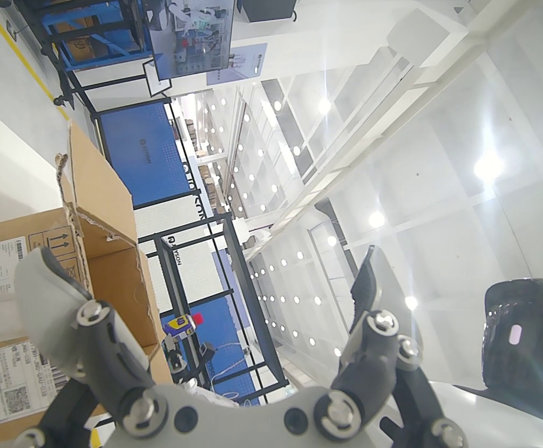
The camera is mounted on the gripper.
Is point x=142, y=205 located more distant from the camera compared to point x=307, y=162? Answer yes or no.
No.
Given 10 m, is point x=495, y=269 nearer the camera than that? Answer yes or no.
Yes.
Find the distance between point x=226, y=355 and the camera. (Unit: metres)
3.03 m.
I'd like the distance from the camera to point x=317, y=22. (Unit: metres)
3.62 m.
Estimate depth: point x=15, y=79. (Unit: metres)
1.66 m.
